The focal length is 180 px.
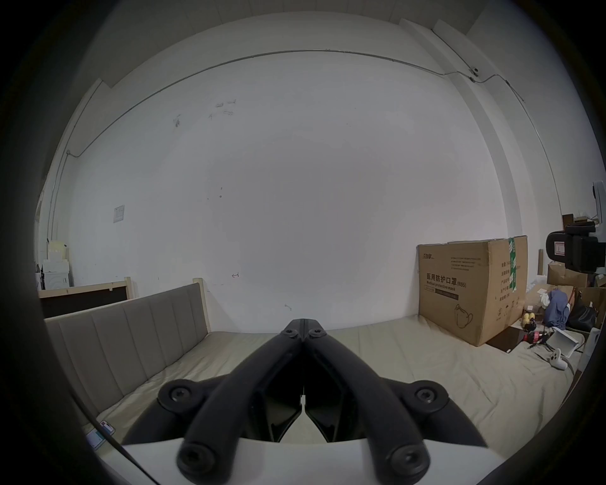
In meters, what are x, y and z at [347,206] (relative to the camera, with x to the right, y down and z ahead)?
(0.286, -0.237, 1.121)

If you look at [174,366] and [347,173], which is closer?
[174,366]

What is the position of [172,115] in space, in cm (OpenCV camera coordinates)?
(-134.6, -130.8, 118.6)

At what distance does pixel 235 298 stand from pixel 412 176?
1535mm

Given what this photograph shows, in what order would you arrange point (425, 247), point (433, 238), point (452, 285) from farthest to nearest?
point (433, 238), point (425, 247), point (452, 285)

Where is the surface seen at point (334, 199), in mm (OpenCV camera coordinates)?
(198, -284, 1124)

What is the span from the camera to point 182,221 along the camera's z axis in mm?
1135

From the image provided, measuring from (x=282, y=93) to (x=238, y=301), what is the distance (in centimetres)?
169.0

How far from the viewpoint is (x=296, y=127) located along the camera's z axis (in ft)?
3.77

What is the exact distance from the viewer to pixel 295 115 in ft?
3.79

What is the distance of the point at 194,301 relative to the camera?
962mm

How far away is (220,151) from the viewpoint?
115.3 centimetres

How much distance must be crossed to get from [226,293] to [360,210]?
1.05m

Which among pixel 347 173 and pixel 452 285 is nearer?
pixel 452 285

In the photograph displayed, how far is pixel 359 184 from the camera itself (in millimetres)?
1124

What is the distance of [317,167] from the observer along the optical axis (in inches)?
44.65

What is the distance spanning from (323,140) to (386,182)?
1.789 feet

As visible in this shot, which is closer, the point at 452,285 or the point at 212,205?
the point at 452,285

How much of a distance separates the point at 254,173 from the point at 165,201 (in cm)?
79.2

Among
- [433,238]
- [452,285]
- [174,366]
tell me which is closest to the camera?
[174,366]

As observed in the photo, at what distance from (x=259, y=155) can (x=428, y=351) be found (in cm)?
153.6

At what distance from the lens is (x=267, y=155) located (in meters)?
1.14

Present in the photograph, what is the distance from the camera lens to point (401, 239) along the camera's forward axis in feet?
3.63
